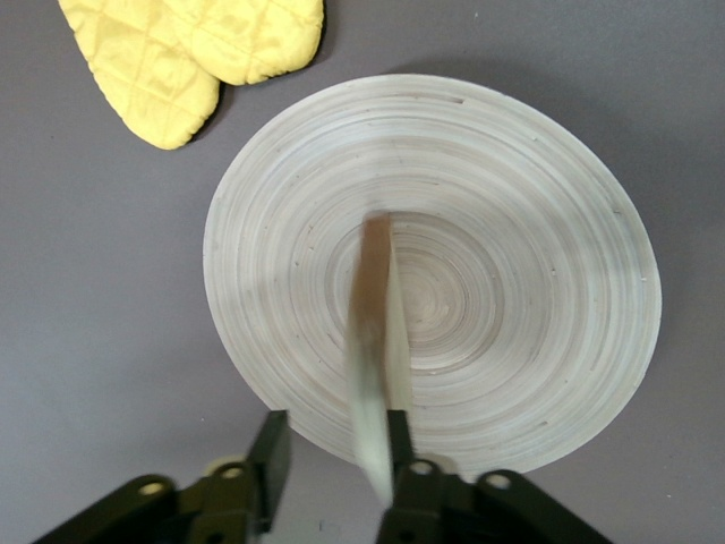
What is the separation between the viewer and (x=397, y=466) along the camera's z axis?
122 millimetres

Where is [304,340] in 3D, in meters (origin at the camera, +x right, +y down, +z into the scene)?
(-0.049, 0.053, 0.350)

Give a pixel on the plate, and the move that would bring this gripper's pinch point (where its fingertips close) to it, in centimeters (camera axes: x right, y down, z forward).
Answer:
(511, 282), offset (10.8, -5.4, 12.7)

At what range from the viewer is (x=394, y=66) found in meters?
0.273

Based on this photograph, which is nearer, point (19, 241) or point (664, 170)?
point (664, 170)

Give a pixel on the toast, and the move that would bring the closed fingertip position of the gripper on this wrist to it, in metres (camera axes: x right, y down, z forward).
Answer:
[373, 340], offset (0.014, -0.032, 0.020)

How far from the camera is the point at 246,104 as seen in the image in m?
0.308

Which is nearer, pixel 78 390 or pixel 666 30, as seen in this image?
pixel 666 30

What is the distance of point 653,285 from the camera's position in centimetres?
24.2

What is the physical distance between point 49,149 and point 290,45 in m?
0.252

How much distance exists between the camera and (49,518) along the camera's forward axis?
67.0 centimetres

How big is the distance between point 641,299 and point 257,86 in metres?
0.278

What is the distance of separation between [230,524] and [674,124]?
288 mm

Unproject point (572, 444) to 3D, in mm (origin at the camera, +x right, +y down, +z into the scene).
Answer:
(140, 115, 294)

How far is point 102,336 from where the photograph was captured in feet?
1.499

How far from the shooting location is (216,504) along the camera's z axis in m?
0.100

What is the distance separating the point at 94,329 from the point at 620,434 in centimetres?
50.1

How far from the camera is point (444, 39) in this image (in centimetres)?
25.9

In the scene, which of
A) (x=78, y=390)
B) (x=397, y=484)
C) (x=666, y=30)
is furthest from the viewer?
(x=78, y=390)
